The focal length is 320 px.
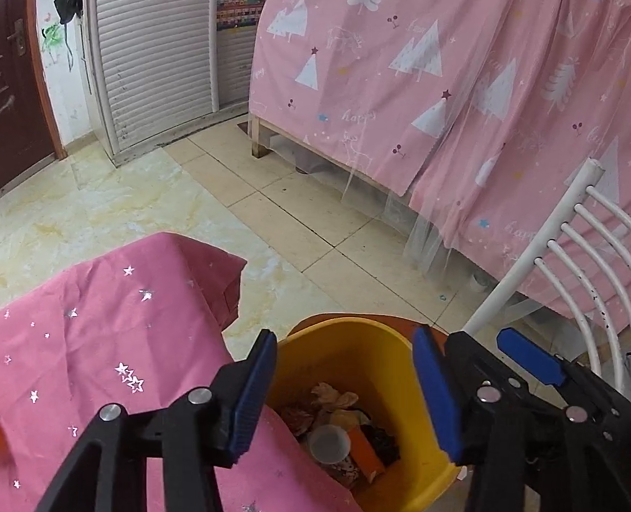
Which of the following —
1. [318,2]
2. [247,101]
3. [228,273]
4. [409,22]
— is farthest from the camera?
[247,101]

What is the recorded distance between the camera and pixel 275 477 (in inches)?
5.75

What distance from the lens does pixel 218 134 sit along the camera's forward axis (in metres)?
1.832

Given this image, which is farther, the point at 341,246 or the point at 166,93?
the point at 166,93

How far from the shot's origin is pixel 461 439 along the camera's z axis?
0.060 meters

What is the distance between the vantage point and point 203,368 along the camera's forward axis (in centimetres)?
18.6

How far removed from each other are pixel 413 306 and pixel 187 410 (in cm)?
113.6

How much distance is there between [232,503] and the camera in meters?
0.132

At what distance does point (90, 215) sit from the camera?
1305 millimetres

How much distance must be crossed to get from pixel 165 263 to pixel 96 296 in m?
0.067

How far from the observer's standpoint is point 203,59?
60.85 inches

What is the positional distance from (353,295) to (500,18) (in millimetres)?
1092

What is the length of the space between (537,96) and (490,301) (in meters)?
0.689

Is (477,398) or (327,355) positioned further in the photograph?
(327,355)

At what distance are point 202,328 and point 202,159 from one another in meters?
1.648

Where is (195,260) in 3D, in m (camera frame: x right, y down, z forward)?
(-0.122, 0.005, 0.304)

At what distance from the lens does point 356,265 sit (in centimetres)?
122.7

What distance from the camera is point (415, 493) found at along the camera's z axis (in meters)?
0.234

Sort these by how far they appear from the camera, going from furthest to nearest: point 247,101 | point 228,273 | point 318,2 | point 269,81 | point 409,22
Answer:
point 247,101, point 269,81, point 318,2, point 409,22, point 228,273

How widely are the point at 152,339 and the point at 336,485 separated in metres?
0.180

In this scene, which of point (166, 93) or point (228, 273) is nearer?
point (228, 273)

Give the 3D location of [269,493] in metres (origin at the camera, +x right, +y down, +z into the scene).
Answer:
(-0.029, 0.133, 0.138)

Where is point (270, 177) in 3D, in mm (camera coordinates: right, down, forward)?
(-232, -400, 1559)
